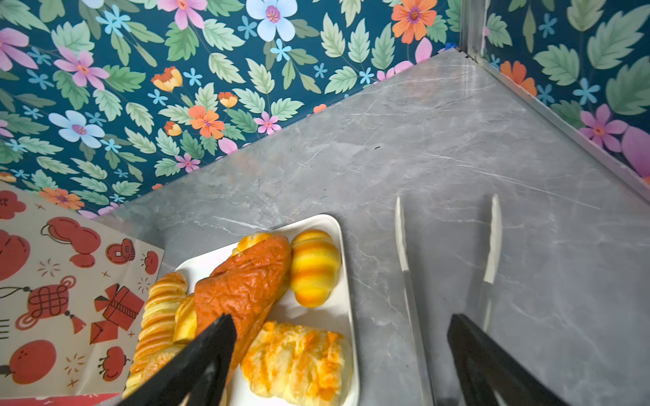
The orange-brown triangular pastry seen at 246,285 lies at a distance from the spot at pixel 161,106 of about 485mm.
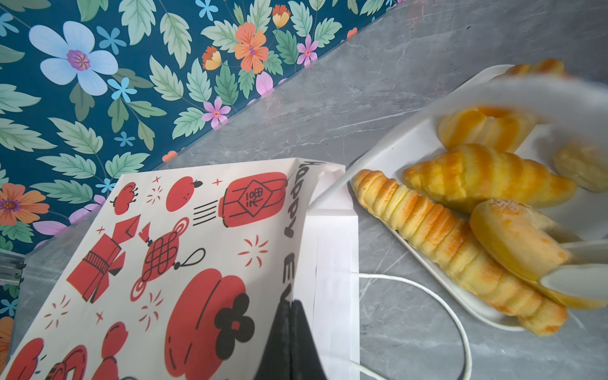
The long loaf seen at 444,243 lies at a distance from the paper bag seen at 184,237 of about 244mm.
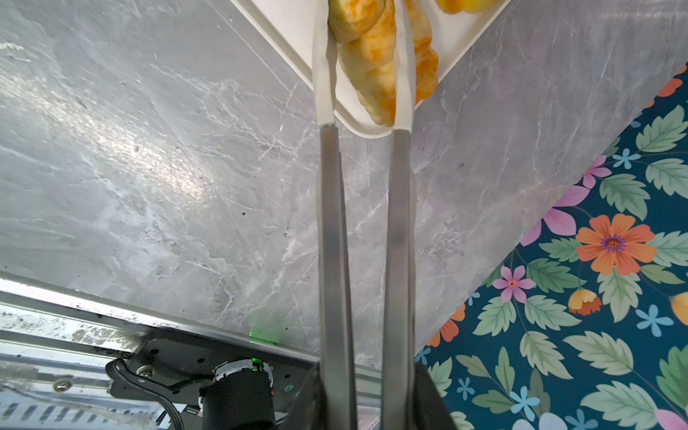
The long pastry seen at 375,57 lies at a distance from the spot at pixel 183,233 of about 182mm.
